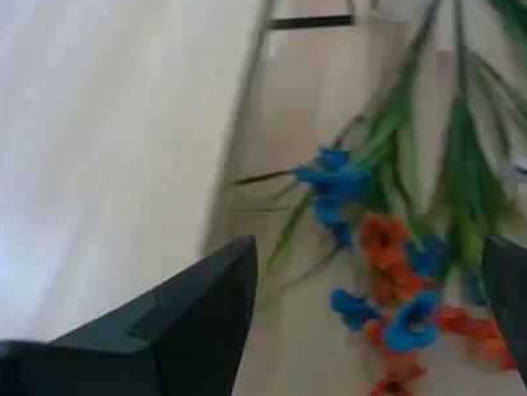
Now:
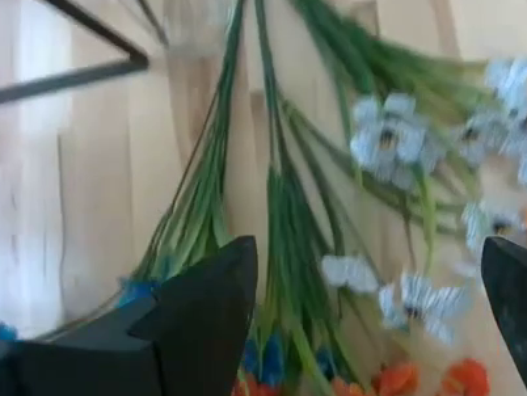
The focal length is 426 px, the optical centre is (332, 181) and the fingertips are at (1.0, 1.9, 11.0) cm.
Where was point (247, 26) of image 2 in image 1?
[443, 7]
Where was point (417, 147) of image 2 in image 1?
out of view
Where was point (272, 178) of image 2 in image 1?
[455, 103]
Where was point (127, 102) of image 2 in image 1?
[331, 45]
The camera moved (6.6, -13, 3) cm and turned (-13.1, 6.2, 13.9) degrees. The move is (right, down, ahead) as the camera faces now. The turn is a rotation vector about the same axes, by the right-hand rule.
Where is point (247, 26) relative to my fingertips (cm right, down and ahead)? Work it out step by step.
Match in image 1: (443, 7)
Lens distortion: small
With the camera's turn undone = (443, 7) rotated by (13.1, -6.2, -13.9) degrees = (344, -135)
Parallax in y = -135 - 26 = -161 px
Pixels from centre = -135 - 181 = -316 px
Depth = (focal length * move down - pixels from centre * move ahead) / parallax = (426 * (-13) - (-316) * 3) / (-161) = (-5538 - (-948)) / (-161) = -4590 / (-161) = 28.5 cm
Right of the camera = (x - centre x) * depth / focal length = (247 - 332) * 28.5 / 426 = -5.7 cm
Down from the camera = (y - centre y) * depth / focal length = (26 - 181) * 28.5 / 426 = -10.4 cm
From the fingertips = (right, down, depth) - fingertips = (-5.7, -10.4, 28.5) - (1.0, 1.9, 11.0) = (-6.7, -12.3, 17.5) cm
Between the fingers? no
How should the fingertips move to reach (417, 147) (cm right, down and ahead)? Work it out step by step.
Match in image 1: out of view, so can't triangulate
Depth: about 20.1 cm
Right of the camera = (x - centre x) * depth / focal length = (417 - 332) * 20.1 / 426 = 4.0 cm
Down from the camera = (y - centre y) * depth / focal length = (147 - 181) * 20.1 / 426 = -1.6 cm
From the fingertips = (right, down, depth) - fingertips = (4.0, -1.6, 20.1) - (1.0, 1.9, 11.0) = (3.0, -3.5, 9.1) cm
Between the fingers? no
